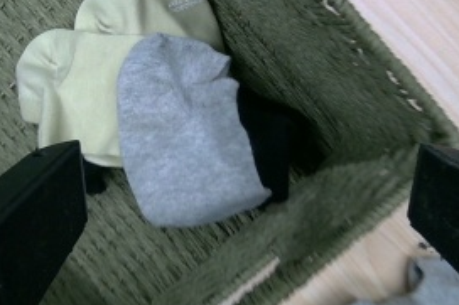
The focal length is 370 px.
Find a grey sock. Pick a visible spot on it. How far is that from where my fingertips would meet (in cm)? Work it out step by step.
Where the fingertips would meet: pixel (244, 155), depth ≈ 11.2 cm
Grey sock: pixel (188, 155), depth ≈ 20.5 cm
Forward = object depth - fingertip depth = 20.5 - 11.2 = 9.3 cm
Right of the fingertips ≈ -2.4 cm
Down from the fingertips ≈ 0.5 cm
Distance = sqrt(forward^2 + right^2 + down^2) = sqrt(9.3^2 + (-2.4)^2 + 0.5^2) = 9.6 cm
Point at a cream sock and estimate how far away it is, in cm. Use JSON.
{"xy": [167, 7], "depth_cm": 24.4}
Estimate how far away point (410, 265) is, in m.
0.27
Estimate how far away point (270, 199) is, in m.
0.21
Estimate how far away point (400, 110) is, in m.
0.16
